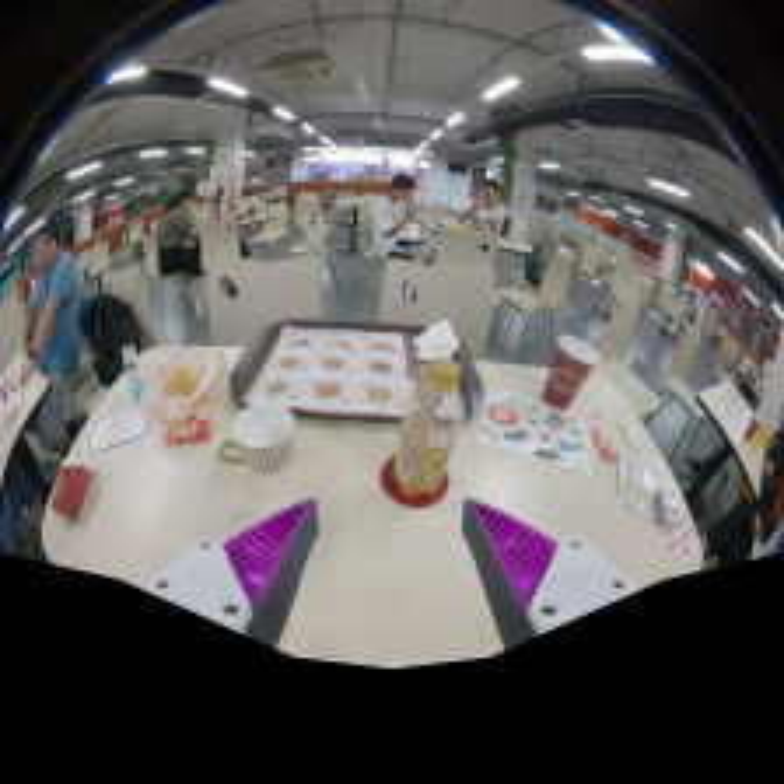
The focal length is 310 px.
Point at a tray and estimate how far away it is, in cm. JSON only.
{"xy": [246, 372], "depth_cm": 49.1}
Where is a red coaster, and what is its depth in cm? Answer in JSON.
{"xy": [386, 474], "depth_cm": 38.7}
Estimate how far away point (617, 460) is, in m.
0.432
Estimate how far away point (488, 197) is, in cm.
225.5
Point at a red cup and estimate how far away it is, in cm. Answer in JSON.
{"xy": [572, 362], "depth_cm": 46.6}
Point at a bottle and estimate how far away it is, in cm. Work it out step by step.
Pixel: (435, 418)
Opposite edges: (403, 419), (453, 436)
Size in pixels = sqrt((453 - 403)**2 + (436 - 419)**2) = 53 px
Actual size ~ 4.9 cm
Depth = focal length * actual size / size in pixels = 310 * 4.9 / 53 = 28.7 cm
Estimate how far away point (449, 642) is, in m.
0.220
